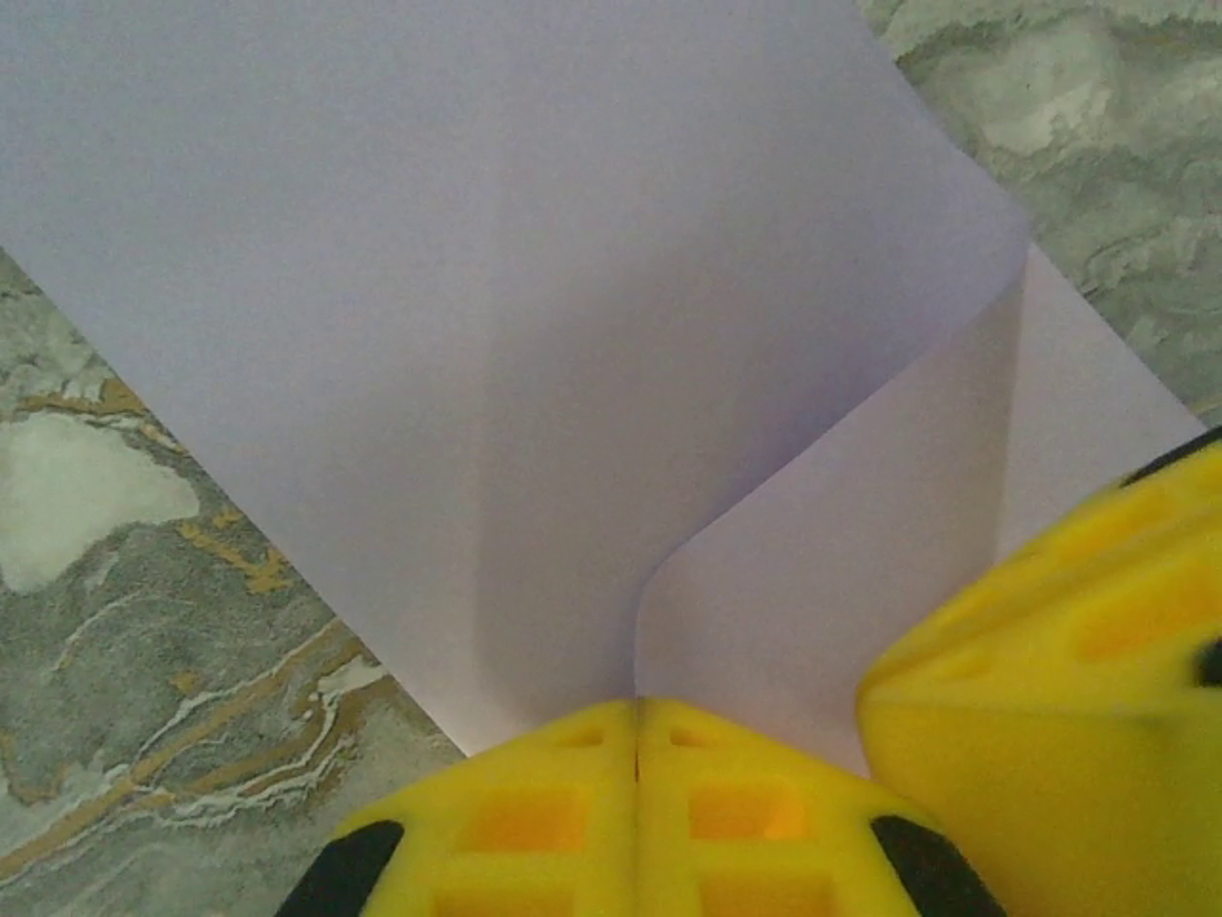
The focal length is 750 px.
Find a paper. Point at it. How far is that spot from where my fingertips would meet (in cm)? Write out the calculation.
Where the fingertips would meet: pixel (631, 741), depth ≈ 9.3 cm
Paper: pixel (489, 287), depth ≈ 9.0 cm
Ahead = object depth − fingertip depth = 9.0 − 9.3 = -0.3 cm
Right of the fingertips ≈ -1.7 cm
Down from the fingertips ≈ -5.6 cm
Straight-line distance = √(ahead² + right² + down²) = √((-0.3)² + (-1.7)² + (-5.6)²) = 5.9 cm
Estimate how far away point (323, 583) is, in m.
0.088
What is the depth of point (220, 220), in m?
0.084
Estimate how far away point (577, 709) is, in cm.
9.3
